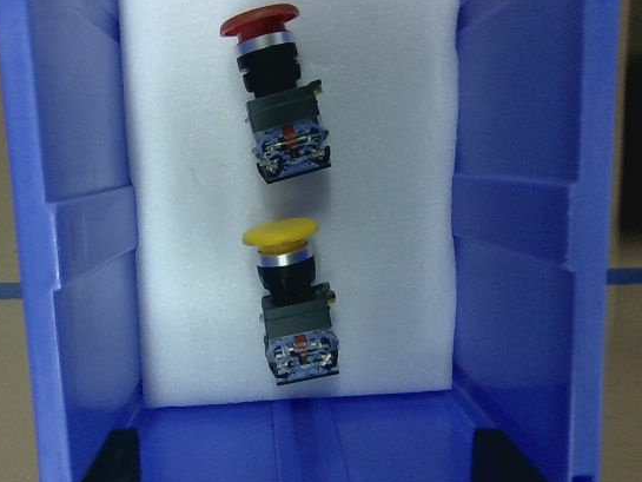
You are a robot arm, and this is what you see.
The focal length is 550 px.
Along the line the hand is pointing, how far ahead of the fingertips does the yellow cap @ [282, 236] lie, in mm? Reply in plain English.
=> For the fingertips to be even with the yellow cap @ [282, 236], the arm must advance 107 mm.
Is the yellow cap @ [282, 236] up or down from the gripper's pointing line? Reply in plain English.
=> For pointing at the yellow cap @ [282, 236], the required vertical shift in the end effector's frame is up.
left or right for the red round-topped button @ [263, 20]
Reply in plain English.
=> To reach the red round-topped button @ [263, 20], the hand has to go left.
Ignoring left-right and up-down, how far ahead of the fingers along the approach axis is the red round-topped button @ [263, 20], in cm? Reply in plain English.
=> For the fingertips to be even with the red round-topped button @ [263, 20], the arm must advance 10.5 cm.
